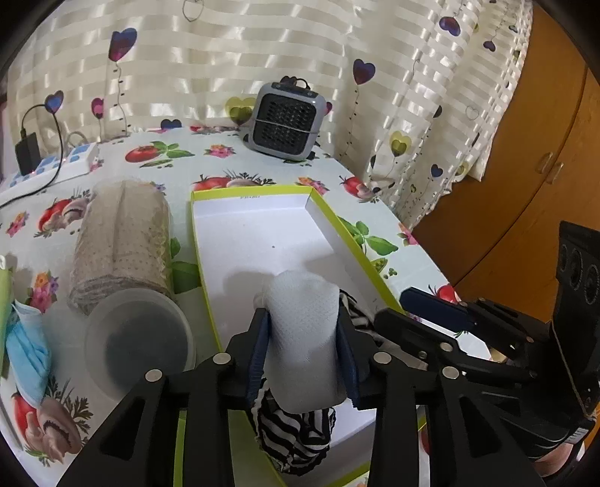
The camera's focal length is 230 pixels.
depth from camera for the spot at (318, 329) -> About 3.9 inches from the camera.
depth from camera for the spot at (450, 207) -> About 30.9 inches from the camera.
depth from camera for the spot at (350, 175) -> About 16.4 inches from the camera.
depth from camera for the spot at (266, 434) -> About 4.0 inches from the camera.
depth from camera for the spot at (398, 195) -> About 34.6 inches from the camera.
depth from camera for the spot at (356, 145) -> About 20.3 inches from the camera.
